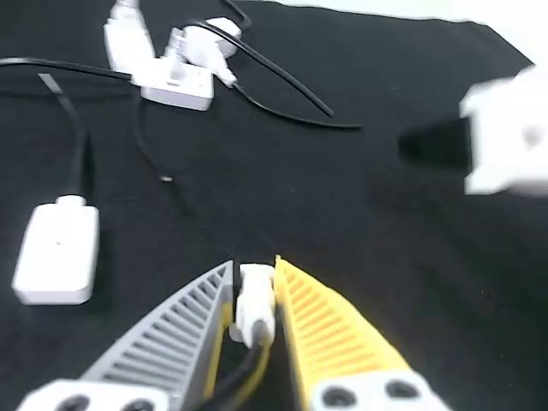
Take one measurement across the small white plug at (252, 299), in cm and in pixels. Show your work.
Real span: about 2.6 cm
Edges: (252, 264), (252, 345)
Span in the image = 345 - 264 = 81 px
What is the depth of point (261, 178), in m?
0.290
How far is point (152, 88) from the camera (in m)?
0.297
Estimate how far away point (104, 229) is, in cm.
23.0
